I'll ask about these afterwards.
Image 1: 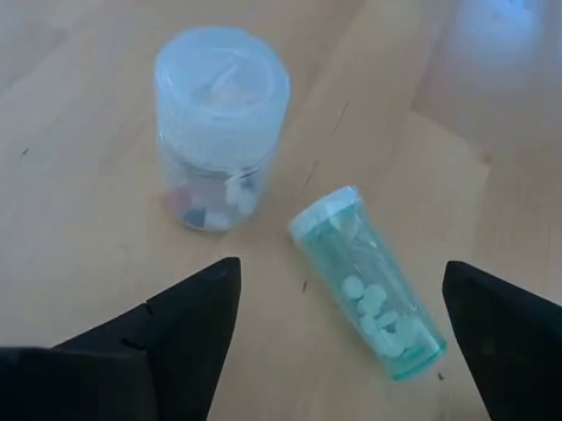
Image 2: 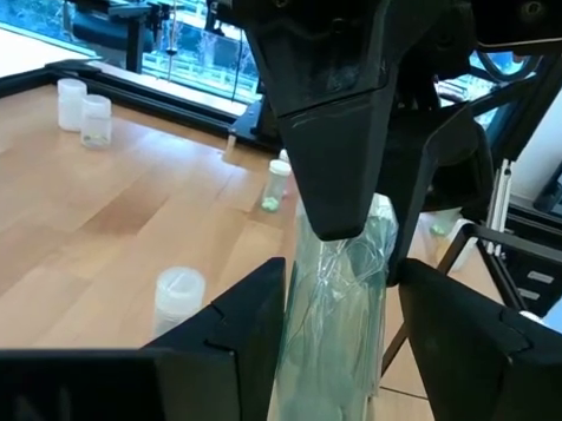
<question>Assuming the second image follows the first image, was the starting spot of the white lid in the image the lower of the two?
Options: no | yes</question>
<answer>no</answer>
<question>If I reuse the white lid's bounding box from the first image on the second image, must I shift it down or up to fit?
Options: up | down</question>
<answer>down</answer>
